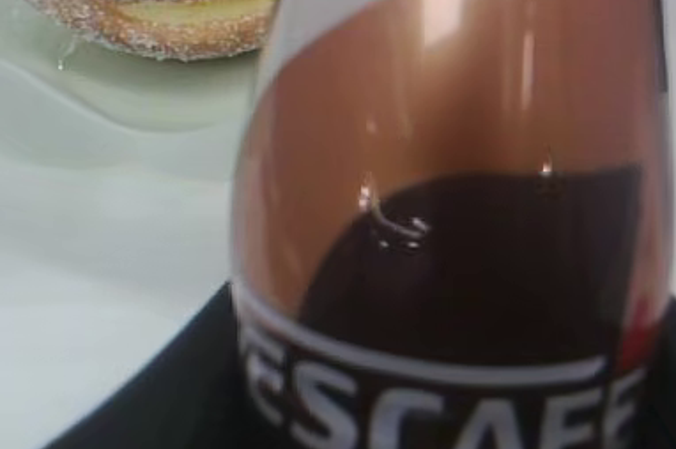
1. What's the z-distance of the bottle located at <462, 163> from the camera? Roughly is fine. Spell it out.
eight centimetres
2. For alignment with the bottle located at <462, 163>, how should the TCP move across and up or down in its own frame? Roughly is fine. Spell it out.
right by zero centimetres, then up by four centimetres
